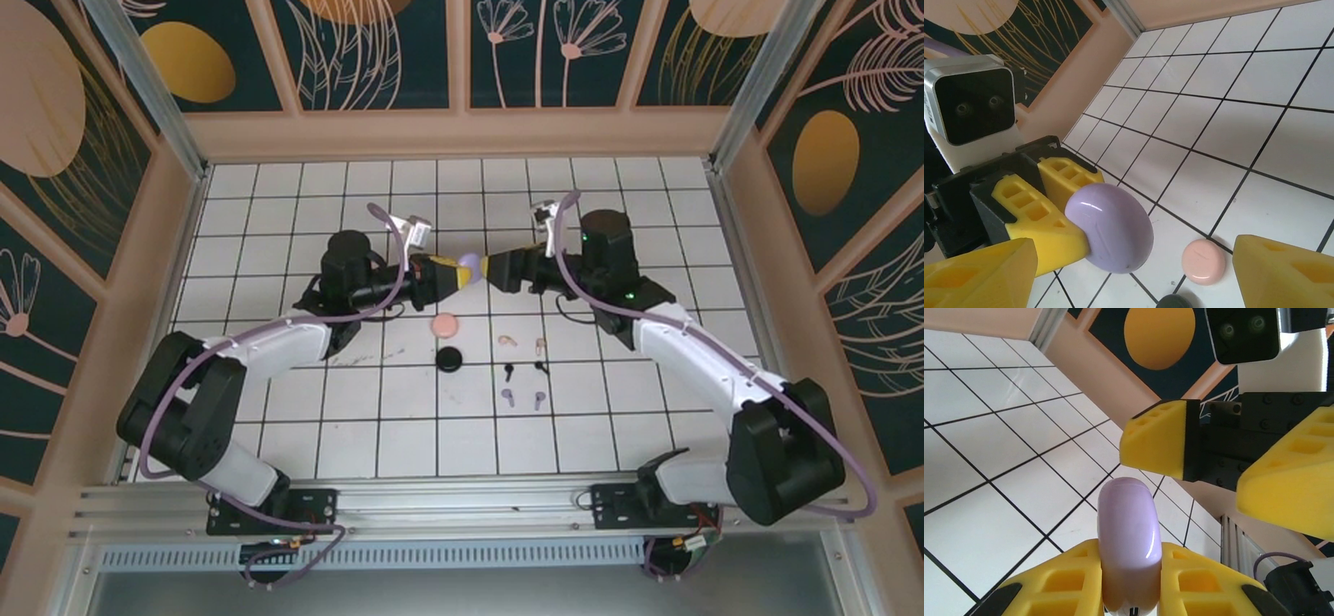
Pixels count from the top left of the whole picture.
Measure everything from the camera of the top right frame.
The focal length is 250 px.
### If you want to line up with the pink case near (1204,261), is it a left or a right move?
To line up with the pink case near (1204,261), the gripper must shift right.

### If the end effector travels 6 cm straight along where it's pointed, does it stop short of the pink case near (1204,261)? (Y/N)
Y

